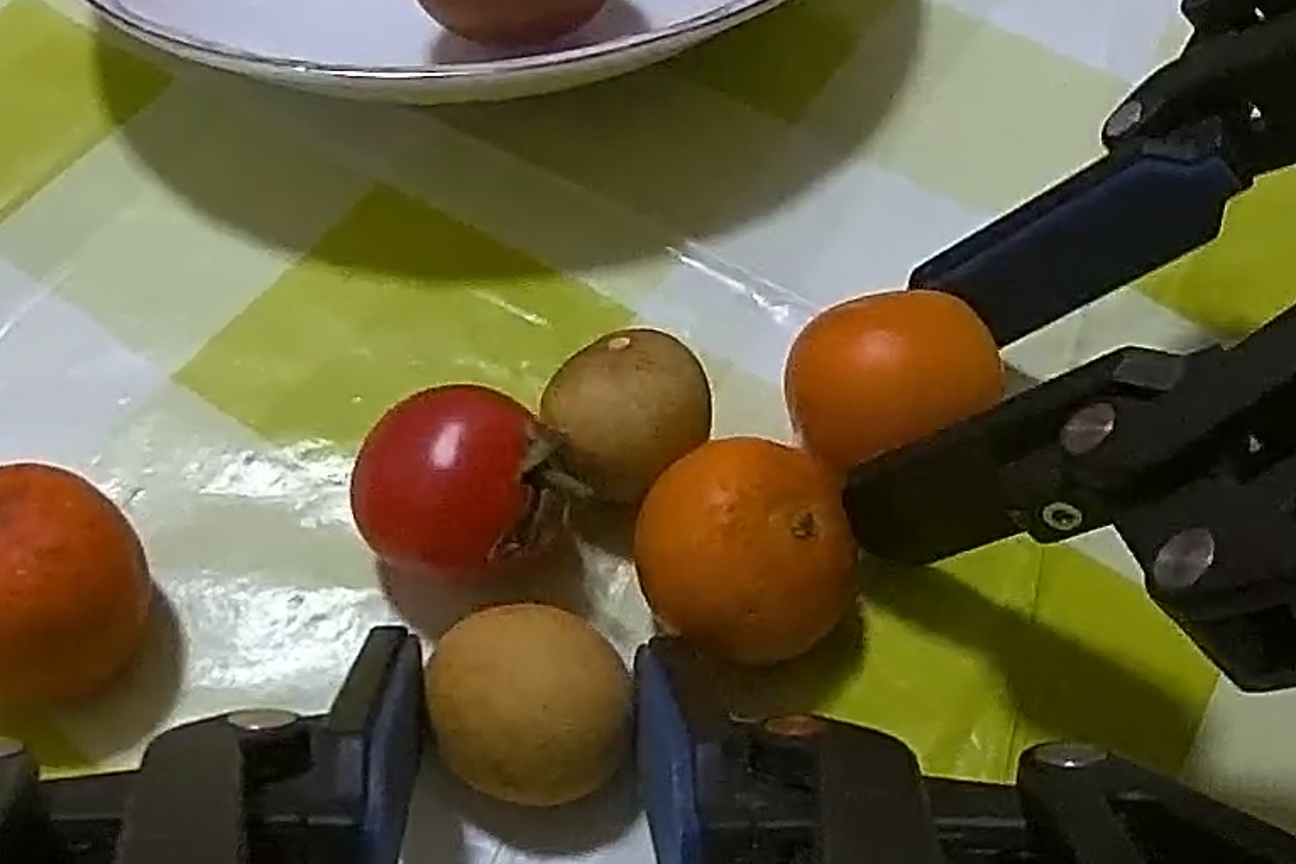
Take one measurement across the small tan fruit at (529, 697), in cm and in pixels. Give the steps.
True span: about 2.6 cm
Edges: (529, 602), (529, 809)
Span in pixels = 809 - 602 = 207 px
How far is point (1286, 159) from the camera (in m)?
0.151
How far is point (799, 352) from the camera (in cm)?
18.0
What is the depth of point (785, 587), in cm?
15.6
